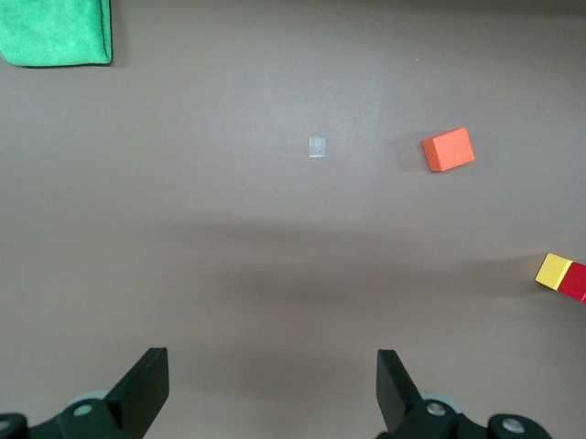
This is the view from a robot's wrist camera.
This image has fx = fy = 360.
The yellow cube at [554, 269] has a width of 4cm.
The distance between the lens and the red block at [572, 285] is 50cm.
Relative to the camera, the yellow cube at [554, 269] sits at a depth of 54cm.
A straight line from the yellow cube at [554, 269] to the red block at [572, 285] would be 4cm long.
